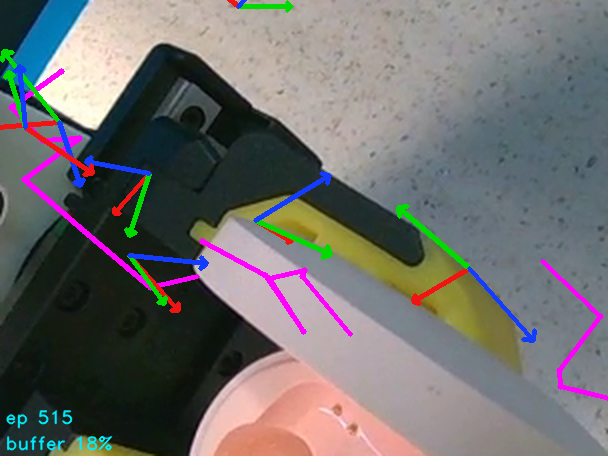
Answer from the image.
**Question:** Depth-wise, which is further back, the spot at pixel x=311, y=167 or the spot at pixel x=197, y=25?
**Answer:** spot at pixel x=197, y=25

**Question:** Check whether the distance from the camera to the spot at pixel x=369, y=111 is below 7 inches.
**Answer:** No

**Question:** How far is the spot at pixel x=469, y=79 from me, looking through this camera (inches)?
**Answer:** 14.6

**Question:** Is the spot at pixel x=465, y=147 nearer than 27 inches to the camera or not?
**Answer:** Yes

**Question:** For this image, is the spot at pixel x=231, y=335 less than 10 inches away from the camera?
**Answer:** Yes

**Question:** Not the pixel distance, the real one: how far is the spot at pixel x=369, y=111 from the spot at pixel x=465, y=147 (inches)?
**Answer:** 2.4

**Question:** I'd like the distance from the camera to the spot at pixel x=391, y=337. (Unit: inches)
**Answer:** 3.3

